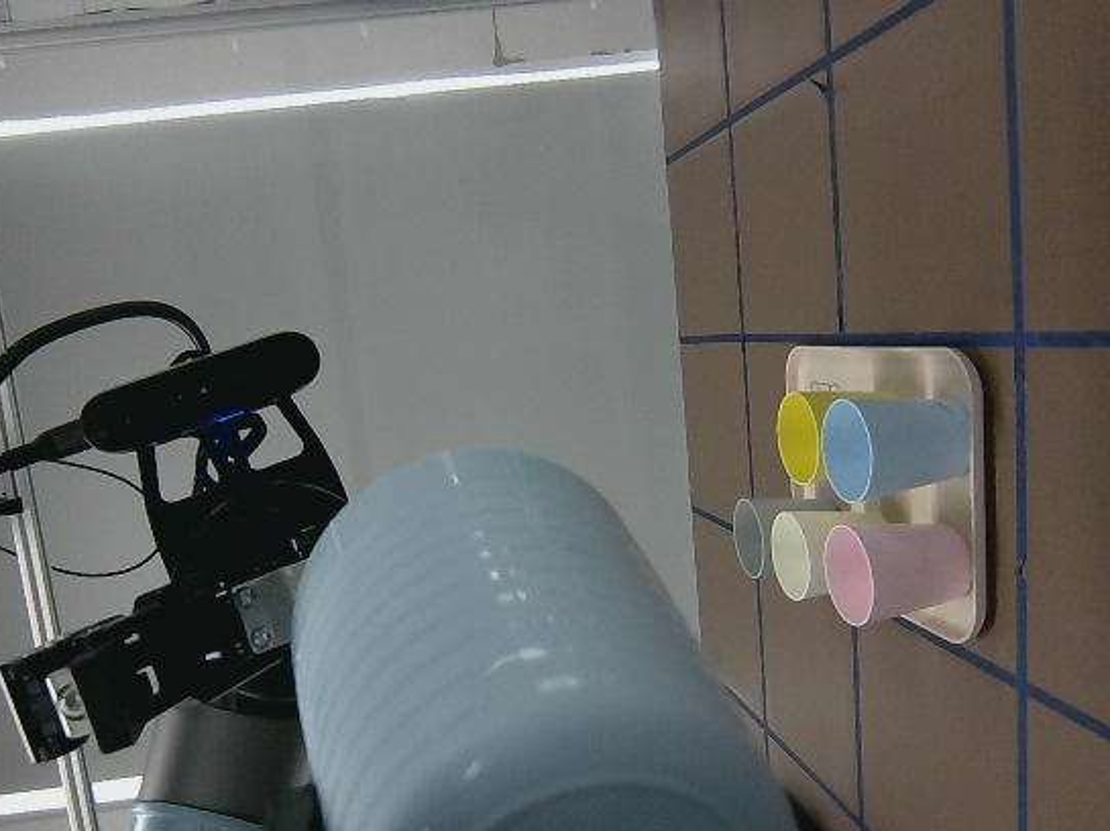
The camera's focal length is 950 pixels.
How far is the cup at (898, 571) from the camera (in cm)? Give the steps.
Real size: about 6.4 cm
Endpoints: (897, 526), (900, 614)
Size in pixels = sqrt((900 - 897)^2 + (614 - 526)^2) = 88 px
Depth = focal length * real size / size in pixels = 950 * 6.4 / 88 = 69.1 cm
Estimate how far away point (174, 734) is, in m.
0.406
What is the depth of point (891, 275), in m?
0.756
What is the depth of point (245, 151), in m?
2.174
